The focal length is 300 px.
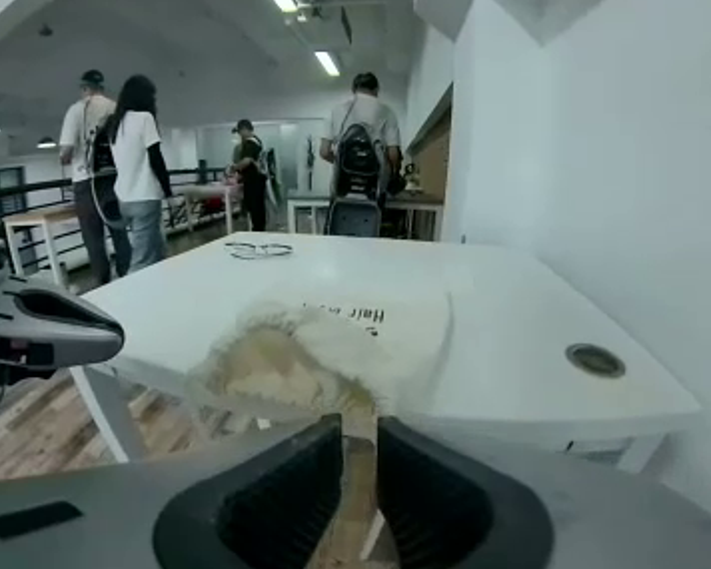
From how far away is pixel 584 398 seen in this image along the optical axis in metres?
0.241

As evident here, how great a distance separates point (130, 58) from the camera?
390.8cm

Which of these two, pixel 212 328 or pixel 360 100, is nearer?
pixel 212 328

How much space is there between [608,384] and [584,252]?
0.403 meters

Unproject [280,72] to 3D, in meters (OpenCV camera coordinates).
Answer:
(-1.471, -4.144, 5.020)

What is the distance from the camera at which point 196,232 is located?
190.40 inches

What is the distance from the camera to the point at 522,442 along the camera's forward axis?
0.744 feet

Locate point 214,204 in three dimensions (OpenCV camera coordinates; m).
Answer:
(-2.817, -1.576, 5.555)

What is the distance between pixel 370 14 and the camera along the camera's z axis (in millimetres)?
3306

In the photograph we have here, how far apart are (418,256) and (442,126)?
2.276m

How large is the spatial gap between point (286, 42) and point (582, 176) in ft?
19.477

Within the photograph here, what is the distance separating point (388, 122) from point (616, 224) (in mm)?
1611

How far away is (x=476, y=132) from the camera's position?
754 millimetres

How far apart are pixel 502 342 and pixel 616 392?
0.136 m

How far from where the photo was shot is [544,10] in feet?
1.897

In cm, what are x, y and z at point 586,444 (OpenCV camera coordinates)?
(20.8, 14.8, 22.0)

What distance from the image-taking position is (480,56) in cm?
67.8

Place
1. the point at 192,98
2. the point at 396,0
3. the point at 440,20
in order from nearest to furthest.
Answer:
the point at 440,20, the point at 396,0, the point at 192,98

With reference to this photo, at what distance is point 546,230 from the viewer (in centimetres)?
71.4

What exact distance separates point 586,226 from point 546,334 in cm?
35.8

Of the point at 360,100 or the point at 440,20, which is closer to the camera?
the point at 440,20

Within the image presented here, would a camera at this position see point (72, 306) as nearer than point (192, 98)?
Yes

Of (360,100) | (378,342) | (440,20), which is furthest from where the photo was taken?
(360,100)
